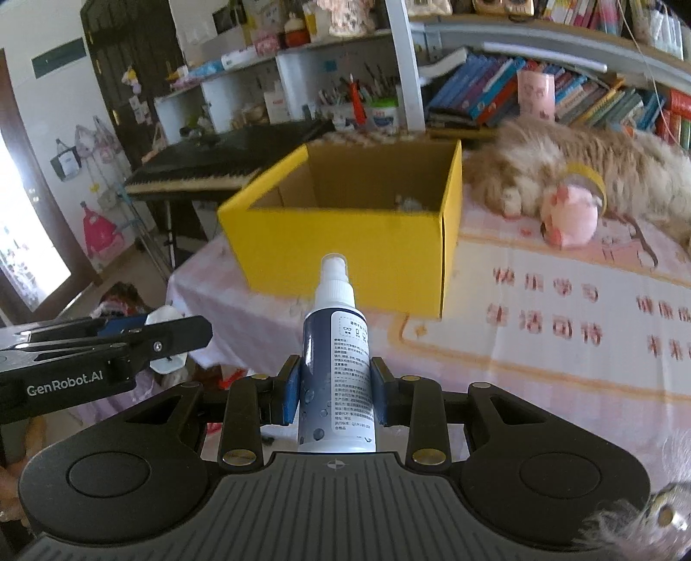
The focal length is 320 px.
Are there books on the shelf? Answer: Yes, a row of books stands on the shelf.
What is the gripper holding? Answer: A blue and white spray bottle
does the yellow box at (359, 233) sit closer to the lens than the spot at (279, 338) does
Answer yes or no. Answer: Yes.
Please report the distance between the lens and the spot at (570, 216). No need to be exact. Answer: 32 cm.
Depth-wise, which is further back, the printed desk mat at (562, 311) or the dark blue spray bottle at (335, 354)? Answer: The printed desk mat.
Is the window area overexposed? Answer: Yes, the bright area at the left edge is washed out.
